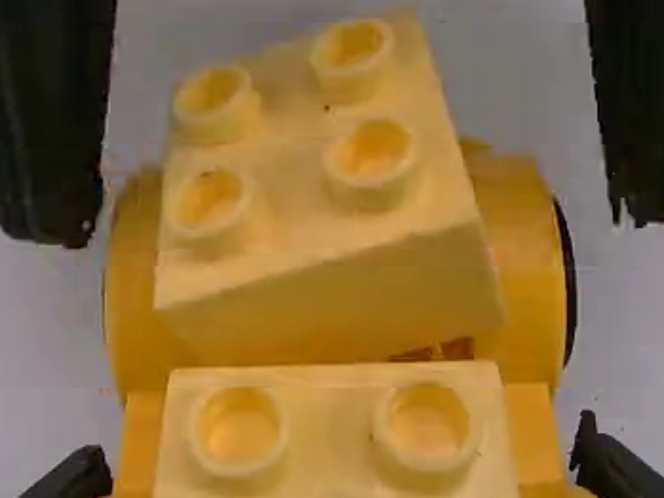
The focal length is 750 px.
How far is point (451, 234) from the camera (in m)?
0.069
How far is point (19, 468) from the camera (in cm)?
10.4
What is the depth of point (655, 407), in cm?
10.8
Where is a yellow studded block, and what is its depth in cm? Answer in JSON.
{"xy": [320, 229], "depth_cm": 7.1}
